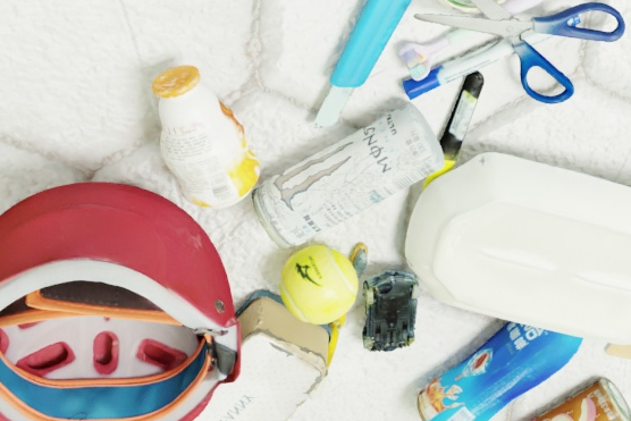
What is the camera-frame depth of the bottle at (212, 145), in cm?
76.6
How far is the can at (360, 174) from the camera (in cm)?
81.8
